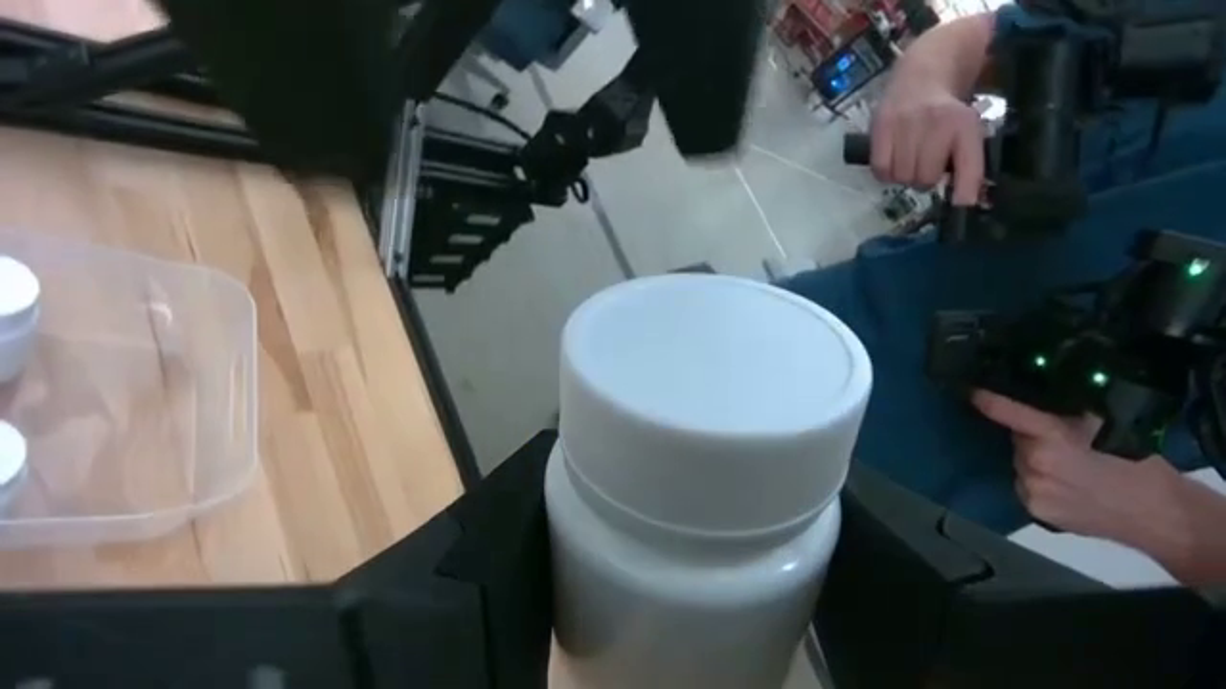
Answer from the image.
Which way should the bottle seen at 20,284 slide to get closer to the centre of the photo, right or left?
right
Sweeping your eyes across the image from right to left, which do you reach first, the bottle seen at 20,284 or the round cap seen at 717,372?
the round cap
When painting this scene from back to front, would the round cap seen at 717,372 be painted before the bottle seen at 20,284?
no
